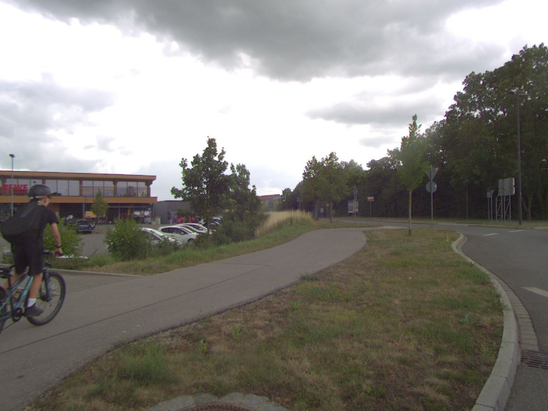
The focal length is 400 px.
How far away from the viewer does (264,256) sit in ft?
35.2

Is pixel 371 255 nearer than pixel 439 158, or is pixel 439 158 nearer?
pixel 371 255

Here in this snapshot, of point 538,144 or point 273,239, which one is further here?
point 538,144

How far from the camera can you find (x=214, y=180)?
20402mm

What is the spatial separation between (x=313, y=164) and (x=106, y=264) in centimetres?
3288

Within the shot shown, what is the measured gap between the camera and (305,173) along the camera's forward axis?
137 ft

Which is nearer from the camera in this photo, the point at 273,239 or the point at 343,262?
the point at 343,262

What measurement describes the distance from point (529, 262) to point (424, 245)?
13.0 feet

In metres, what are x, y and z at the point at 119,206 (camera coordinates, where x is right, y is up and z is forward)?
(-25.48, -0.20, 64.87)

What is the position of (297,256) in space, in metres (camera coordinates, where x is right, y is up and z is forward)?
(0.62, -1.32, 10.79)

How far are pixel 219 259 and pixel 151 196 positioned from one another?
58.3 meters

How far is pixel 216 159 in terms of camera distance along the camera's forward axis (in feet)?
67.8

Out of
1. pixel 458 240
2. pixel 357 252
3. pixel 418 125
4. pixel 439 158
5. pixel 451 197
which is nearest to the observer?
pixel 357 252

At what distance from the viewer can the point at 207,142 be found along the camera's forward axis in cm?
2089

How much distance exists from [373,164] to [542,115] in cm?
3129

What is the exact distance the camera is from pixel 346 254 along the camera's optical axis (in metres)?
10.7

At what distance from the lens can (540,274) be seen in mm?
8104

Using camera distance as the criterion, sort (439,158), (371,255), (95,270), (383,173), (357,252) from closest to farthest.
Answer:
(95,270) → (371,255) → (357,252) → (439,158) → (383,173)

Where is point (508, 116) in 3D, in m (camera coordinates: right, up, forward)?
(24.97, 9.15, 42.79)

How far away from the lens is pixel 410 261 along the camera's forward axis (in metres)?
9.12

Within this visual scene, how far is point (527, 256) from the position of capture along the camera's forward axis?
34.3 feet

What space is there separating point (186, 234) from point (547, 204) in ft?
114

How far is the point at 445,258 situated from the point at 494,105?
42269mm
